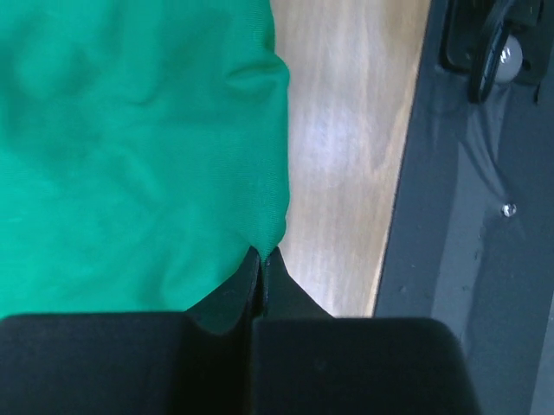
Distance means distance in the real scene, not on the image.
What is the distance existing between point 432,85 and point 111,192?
0.211 metres

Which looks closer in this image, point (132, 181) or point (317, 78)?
point (132, 181)

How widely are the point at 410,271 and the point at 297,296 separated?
16.2cm

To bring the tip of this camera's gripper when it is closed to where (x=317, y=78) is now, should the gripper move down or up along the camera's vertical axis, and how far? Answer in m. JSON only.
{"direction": "up", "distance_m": 0.101}

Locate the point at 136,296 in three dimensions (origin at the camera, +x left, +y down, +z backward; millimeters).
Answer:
(80, 47, -188)

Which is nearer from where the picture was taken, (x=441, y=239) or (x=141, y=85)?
(x=141, y=85)

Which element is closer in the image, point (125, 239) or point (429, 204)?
point (125, 239)

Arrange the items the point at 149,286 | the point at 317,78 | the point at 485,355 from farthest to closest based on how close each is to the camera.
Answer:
1. the point at 485,355
2. the point at 317,78
3. the point at 149,286

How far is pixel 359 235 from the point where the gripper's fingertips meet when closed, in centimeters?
9.3

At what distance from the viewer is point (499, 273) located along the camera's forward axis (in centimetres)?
23.4

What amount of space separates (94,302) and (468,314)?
242 mm

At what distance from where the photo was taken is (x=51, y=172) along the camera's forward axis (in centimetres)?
19.0

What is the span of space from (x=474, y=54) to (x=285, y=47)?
0.123 m

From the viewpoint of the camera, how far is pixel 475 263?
0.759 ft

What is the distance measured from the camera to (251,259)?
12.5cm

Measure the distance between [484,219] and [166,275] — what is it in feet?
0.686

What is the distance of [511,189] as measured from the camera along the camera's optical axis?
23.1 cm

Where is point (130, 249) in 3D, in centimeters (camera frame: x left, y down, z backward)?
(8.3, 2.1, -18.8)

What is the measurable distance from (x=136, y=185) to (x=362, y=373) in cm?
18.5

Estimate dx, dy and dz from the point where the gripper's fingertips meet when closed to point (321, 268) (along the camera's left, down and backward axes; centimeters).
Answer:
(-3.3, 2.0, -7.1)

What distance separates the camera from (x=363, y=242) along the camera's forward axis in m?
0.222

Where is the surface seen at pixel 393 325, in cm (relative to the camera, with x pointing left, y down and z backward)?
(-1.1, 1.1, -3.3)

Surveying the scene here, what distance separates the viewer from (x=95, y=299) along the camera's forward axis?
0.631 feet

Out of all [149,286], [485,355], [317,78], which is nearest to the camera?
[149,286]

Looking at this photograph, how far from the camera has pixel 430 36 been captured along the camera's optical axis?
21.9cm

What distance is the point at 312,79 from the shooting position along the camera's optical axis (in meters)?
0.213

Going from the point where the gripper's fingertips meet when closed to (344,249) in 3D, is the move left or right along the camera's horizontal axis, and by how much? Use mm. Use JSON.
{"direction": "right", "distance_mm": 48}
